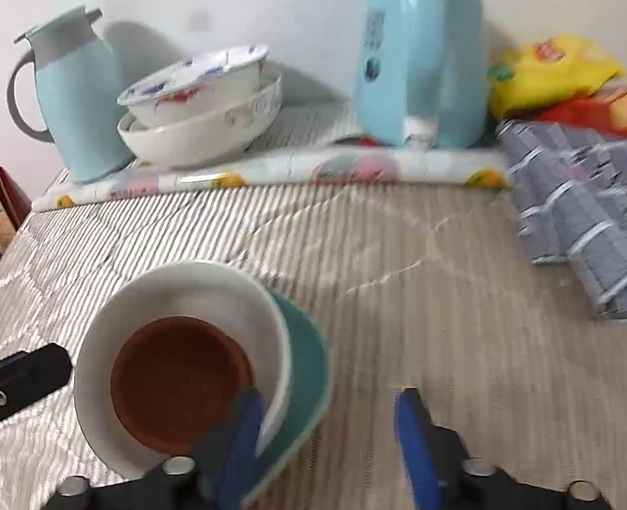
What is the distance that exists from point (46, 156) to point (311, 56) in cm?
55.4

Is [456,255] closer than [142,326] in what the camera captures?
No

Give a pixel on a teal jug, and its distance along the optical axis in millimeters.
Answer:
(76, 95), 355 millimeters

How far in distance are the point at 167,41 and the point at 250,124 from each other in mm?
240

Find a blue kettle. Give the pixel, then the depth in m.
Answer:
[417,47], 0.232 m

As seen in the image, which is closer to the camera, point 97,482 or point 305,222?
point 97,482

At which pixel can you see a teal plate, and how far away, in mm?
[307, 368], 183 mm

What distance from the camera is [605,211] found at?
0.692 ft

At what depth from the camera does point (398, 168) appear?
318 millimetres

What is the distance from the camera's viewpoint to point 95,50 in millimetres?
352

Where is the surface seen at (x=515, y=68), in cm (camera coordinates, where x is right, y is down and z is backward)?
(22.2, -22.1, -33.1)

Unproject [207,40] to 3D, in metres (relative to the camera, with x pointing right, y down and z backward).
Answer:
(-0.146, -0.299, -0.427)

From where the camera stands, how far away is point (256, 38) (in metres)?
0.42

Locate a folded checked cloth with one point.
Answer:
[619,220]

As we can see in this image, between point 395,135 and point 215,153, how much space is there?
180 mm

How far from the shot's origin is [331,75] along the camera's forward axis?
0.46 meters

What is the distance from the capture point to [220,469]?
7.0cm

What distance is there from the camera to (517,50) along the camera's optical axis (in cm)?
35.2

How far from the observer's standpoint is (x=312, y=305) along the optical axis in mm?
261

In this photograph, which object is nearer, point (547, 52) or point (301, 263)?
point (301, 263)

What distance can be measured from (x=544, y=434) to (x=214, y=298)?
215 mm

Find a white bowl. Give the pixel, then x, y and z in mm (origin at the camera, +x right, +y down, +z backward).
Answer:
(180, 285), at (-74, 16, -194)

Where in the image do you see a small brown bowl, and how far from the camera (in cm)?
[180, 380], 17.3 cm
